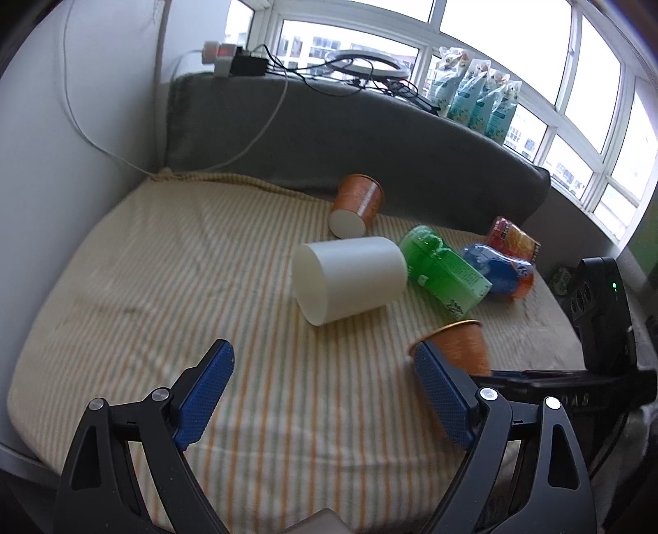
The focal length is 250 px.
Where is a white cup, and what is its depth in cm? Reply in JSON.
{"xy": [341, 279], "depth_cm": 19.7}
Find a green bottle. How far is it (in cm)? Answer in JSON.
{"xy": [435, 265], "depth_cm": 26.2}
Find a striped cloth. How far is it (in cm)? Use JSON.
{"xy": [323, 417], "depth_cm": 17.0}
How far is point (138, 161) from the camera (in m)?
0.355
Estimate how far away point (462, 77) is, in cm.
39.7
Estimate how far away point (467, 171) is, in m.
0.412
